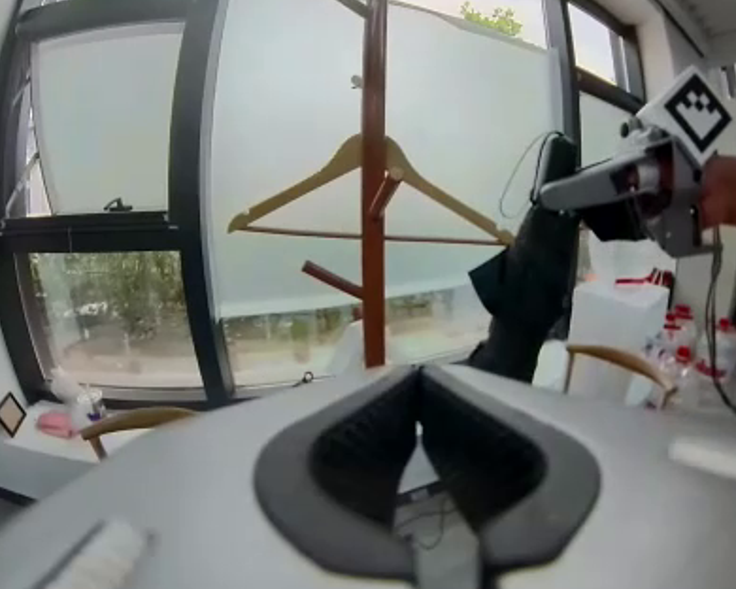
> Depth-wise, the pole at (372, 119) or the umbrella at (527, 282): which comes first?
the umbrella
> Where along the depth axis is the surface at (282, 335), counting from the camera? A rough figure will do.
roughly 1152 mm
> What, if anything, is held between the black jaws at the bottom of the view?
The black jaws at the bottom of the view are not holding anything.
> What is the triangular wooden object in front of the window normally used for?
Hanging clothes.
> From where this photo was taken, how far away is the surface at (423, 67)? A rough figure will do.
roughly 895 mm
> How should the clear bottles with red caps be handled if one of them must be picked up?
One bottle should be grasped gently around its body and lifted upright, without knocking over those beside it.
